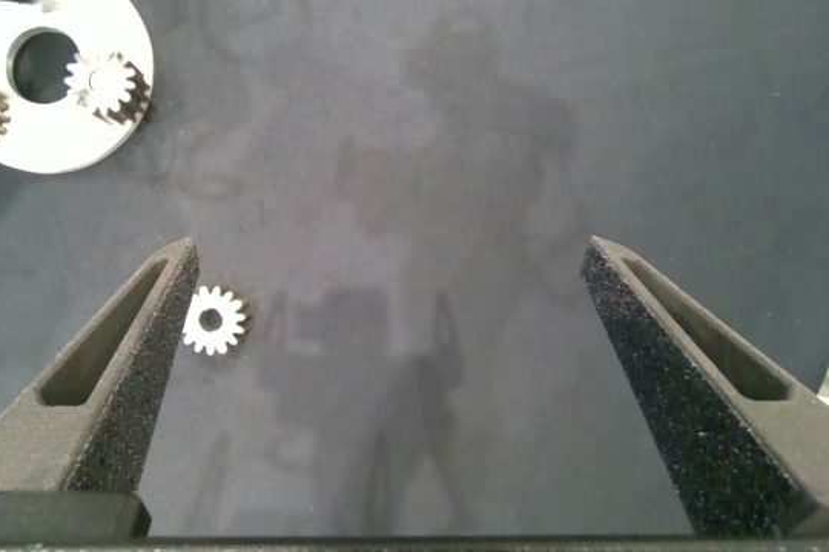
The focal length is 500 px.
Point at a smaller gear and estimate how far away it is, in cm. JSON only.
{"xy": [108, 85], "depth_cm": 29.2}
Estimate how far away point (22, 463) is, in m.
0.066
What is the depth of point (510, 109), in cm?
32.6
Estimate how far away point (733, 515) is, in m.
0.075
